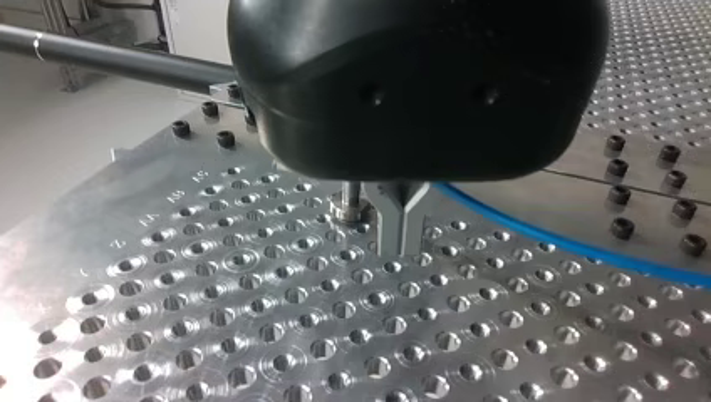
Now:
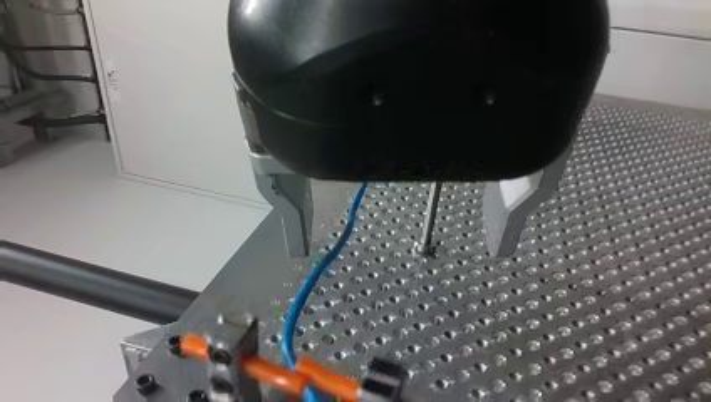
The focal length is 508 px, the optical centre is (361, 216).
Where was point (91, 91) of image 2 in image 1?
[152, 18]
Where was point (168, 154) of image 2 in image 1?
hidden
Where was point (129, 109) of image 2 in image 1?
[188, 31]
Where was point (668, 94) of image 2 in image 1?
out of view
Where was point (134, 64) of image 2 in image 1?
out of view
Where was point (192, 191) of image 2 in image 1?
hidden
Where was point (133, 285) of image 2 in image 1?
[215, 69]
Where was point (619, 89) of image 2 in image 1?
out of view
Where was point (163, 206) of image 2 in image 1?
hidden
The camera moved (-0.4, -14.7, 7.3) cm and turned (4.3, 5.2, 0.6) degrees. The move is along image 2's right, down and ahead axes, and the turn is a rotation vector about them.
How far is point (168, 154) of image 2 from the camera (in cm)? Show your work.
Match in image 1: hidden, so can't triangulate
Depth by eye ≈ 167.8 cm
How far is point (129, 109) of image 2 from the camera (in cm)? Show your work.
Match in image 1: (188, 31)
Lens distortion: small
Corrected for the turn = (188, 31) rotated by (-4.3, -5.2, -0.6) degrees = (138, 69)
Disparity in y = 69 - 109 = -40 px
Pixels from centre = 69 - 216 = -147 px
Depth = (focal length × move down - pixels from centre × move ahead) / disparity = (508 × (-14.7) - (-147) × 7.3) / (-40) = (-7467.6 - (-1073.1)) / (-40) = -6394.5 / (-40) = 159.9 cm
